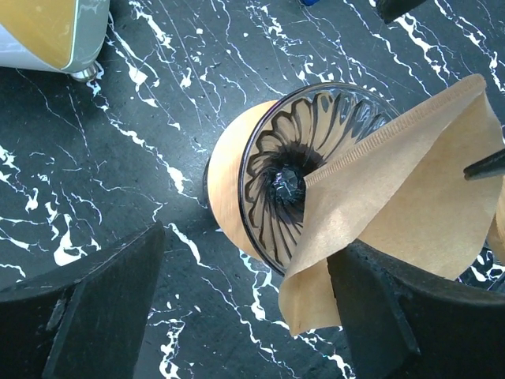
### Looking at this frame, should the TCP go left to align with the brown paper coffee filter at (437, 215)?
no

